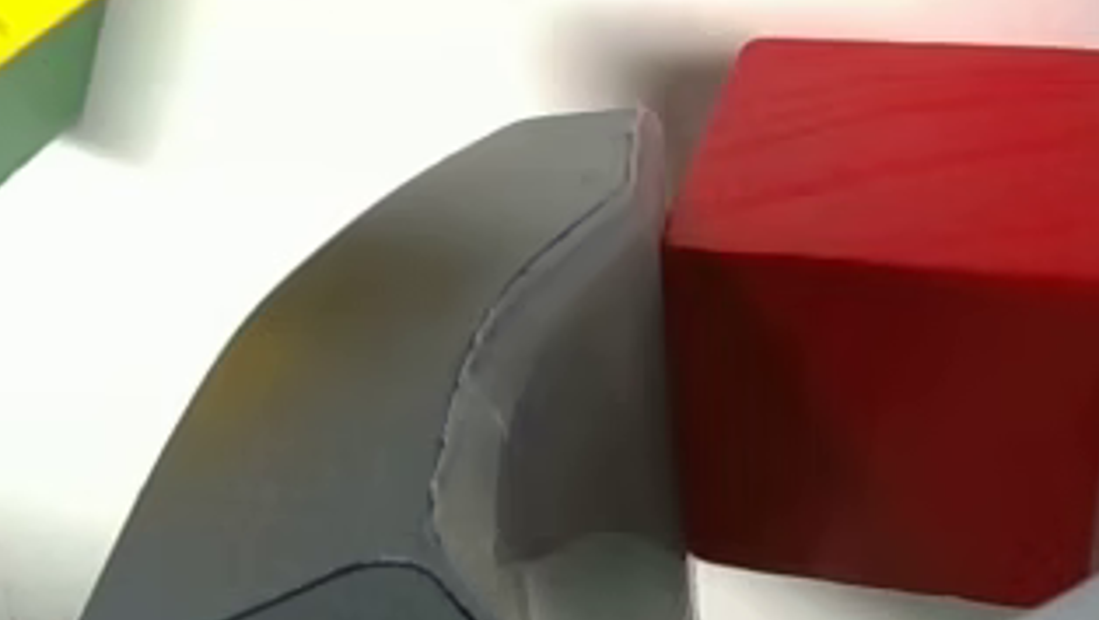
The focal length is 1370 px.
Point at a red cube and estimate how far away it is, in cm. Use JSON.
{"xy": [901, 215], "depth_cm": 11.8}
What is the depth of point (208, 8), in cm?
16.7
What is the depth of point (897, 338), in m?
0.115
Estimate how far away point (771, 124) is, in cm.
13.2
